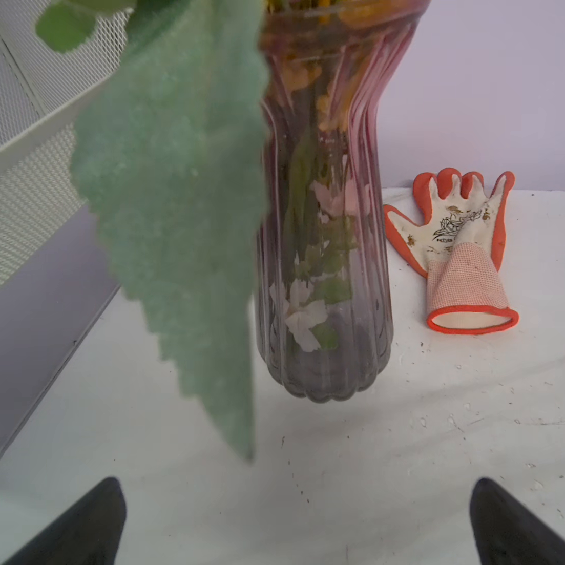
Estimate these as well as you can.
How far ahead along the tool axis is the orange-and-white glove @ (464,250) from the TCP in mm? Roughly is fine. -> 233 mm
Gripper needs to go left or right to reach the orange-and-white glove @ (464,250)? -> right
